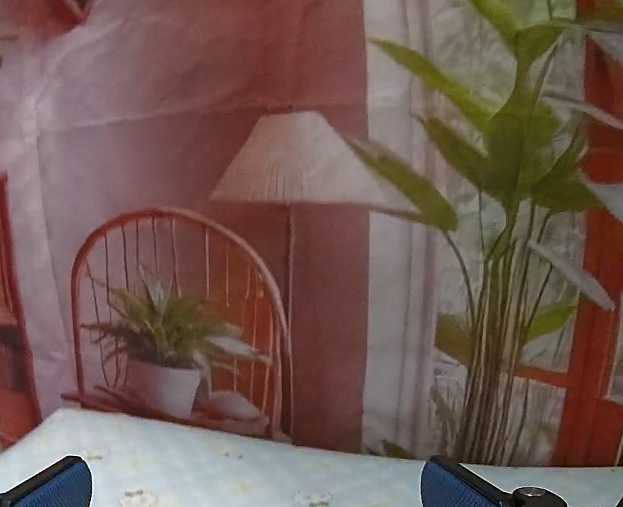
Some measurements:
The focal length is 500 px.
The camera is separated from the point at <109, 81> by 29.7 in.
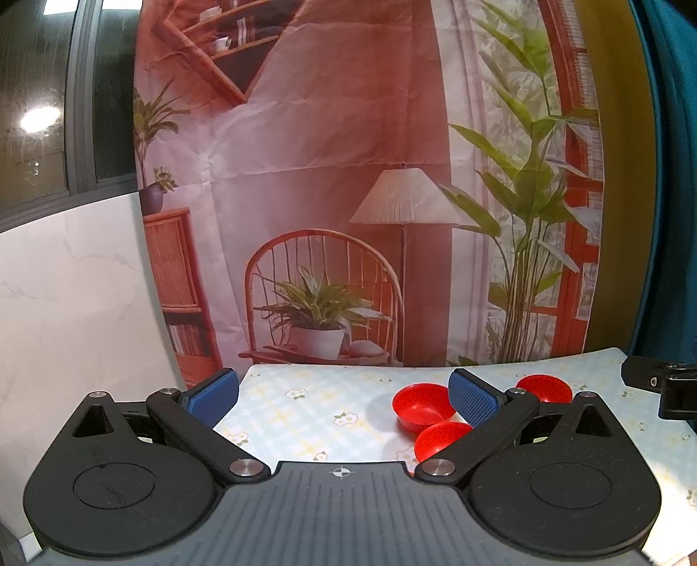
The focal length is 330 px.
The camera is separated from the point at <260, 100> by 24.5 in.
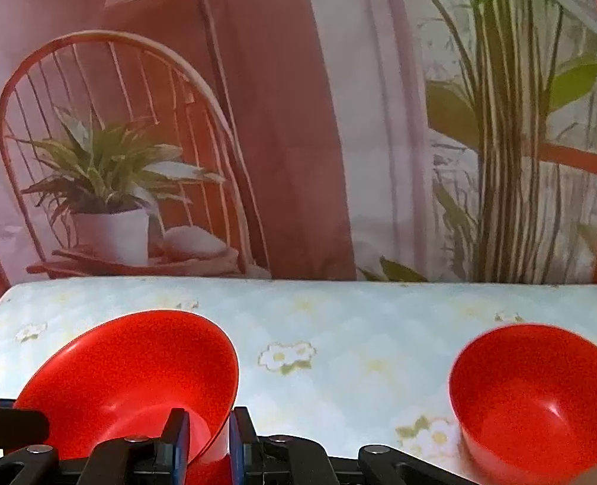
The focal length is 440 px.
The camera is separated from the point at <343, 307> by 16.4 in.
